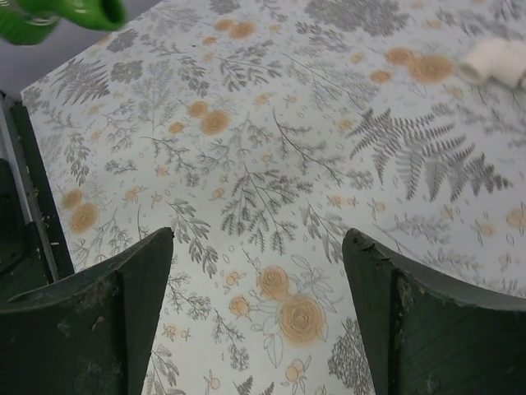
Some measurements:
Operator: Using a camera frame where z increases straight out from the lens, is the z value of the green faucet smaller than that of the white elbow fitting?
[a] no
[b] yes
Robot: b
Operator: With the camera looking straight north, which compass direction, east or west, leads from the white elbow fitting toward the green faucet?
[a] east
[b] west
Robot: b
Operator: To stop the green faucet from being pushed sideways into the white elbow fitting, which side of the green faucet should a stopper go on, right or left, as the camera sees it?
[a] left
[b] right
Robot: b
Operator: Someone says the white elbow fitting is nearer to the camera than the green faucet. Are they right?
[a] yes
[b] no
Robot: b
